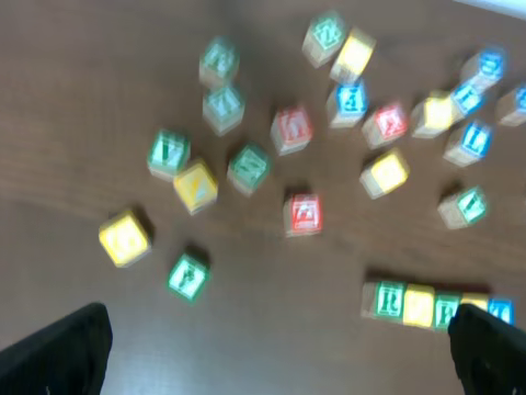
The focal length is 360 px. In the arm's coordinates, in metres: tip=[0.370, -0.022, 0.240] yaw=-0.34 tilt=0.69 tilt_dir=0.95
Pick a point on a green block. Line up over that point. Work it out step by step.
Green block: at (189, 278)
Where the gripper would land: (218, 285)
Offset right in the image ≈ -0.027 m
Offset up in the image ≈ 0.007 m
Image right, in the arm's axes = (cos(yaw), sin(yaw)) = (cos(-0.34), sin(-0.34)) = (0.943, -0.333)
Image up, in the arm's axes = (-sin(yaw), cos(yaw)) = (0.333, 0.943)
Move = offset right × image right + offset up × image up = -0.027 × (0.943, -0.333) + 0.007 × (0.333, 0.943) = (-0.023, 0.016) m
New position = tip + move = (0.370, -0.022) + (-0.023, 0.016) = (0.347, -0.006) m
Length of the move = √((-0.023)² + 0.016²) = 0.028 m
Lined up before moving (within 0.02 m)? 0.028 ≥ 0.02, so no
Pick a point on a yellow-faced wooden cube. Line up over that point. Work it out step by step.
Yellow-faced wooden cube: at (193, 182)
Where the gripper would land: (218, 285)
Offset right in the image ≈ -0.027 m
Offset up in the image ≈ 0.091 m
Image right, in the arm's axes = (cos(yaw), sin(yaw)) = (cos(-0.34), sin(-0.34)) = (0.943, -0.333)
Image up, in the arm's axes = (-sin(yaw), cos(yaw)) = (0.333, 0.943)
Move = offset right × image right + offset up × image up = -0.027 × (0.943, -0.333) + 0.091 × (0.333, 0.943) = (0.005, 0.095) m
New position = tip + move = (0.370, -0.022) + (0.005, 0.095) = (0.375, 0.073) m
Length of the move = √(0.005² + 0.095²) = 0.095 m
Lined up before moving (within 0.02 m)? 0.095 ≥ 0.02, so no
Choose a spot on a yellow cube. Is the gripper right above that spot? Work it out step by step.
Yellow cube: at (125, 241)
Where the gripper would land: (218, 285)
Offset right in the image ≈ -0.081 m
Offset up in the image ≈ 0.036 m
Image right, in the arm's axes = (cos(yaw), sin(yaw)) = (cos(-0.34), sin(-0.34)) = (0.943, -0.333)
Image up, in the arm's axes = (-sin(yaw), cos(yaw)) = (0.333, 0.943)
Move = offset right × image right + offset up × image up = -0.081 × (0.943, -0.333) + 0.036 × (0.333, 0.943) = (-0.064, 0.061) m
New position = tip + move = (0.370, -0.022) + (-0.064, 0.061) = (0.306, 0.039) m
Length of the move = √((-0.064)² + 0.061²) = 0.088 m
Lined up (within 0.02 m)? 0.088 ≥ 0.02, so no
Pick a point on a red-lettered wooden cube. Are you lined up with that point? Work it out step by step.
Red-lettered wooden cube: at (386, 124)
Where the gripper would land: (218, 285)
Offset right in the image ≈ 0.166 m
Offset up in the image ≈ 0.165 m
Image right, in the arm's axes = (cos(yaw), sin(yaw)) = (cos(-0.34), sin(-0.34)) = (0.943, -0.333)
Image up, in the arm's axes = (-sin(yaw), cos(yaw)) = (0.333, 0.943)
Move = offset right × image right + offset up × image up = 0.166 × (0.943, -0.333) + 0.165 × (0.333, 0.943) = (0.211, 0.100) m
New position = tip + move = (0.370, -0.022) + (0.211, 0.100) = (0.581, 0.078) m
Length of the move = √(0.211² + 0.100²) = 0.233 m
Lined up (within 0.02 m)? 0.233 ≥ 0.02, so no
